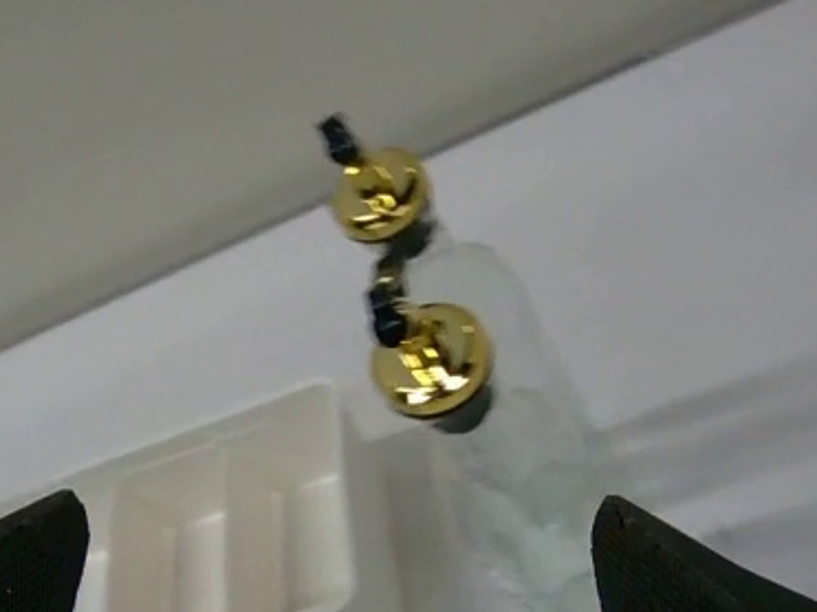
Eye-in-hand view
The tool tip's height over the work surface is 12.9 inches.
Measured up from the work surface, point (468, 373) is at 10.1 inches.
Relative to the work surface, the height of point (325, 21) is 5.1 inches.
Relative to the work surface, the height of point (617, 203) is 0.0 inches.
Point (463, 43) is 2.5 inches above the work surface.
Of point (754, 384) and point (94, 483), point (754, 384) is lower.
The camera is 17.7 inches above the work surface.
